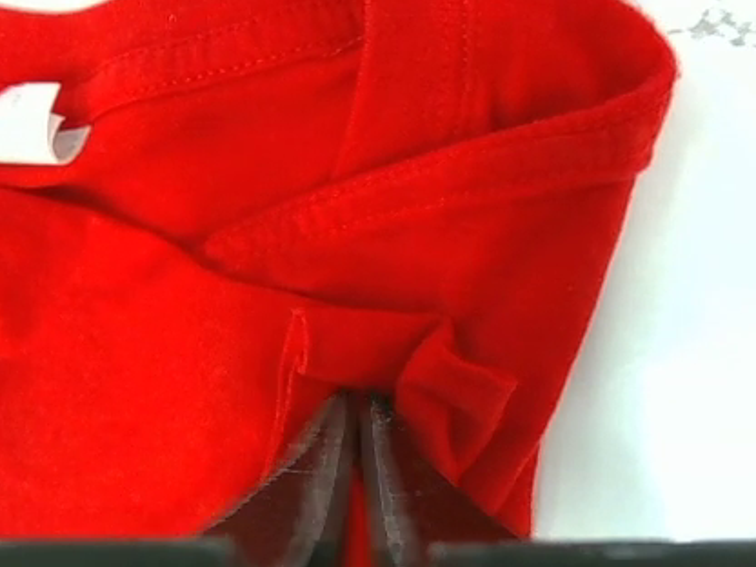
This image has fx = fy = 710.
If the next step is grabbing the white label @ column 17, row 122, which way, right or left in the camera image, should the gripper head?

Left.

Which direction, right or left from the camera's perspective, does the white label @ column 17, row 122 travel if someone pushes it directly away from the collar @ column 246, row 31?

Left.

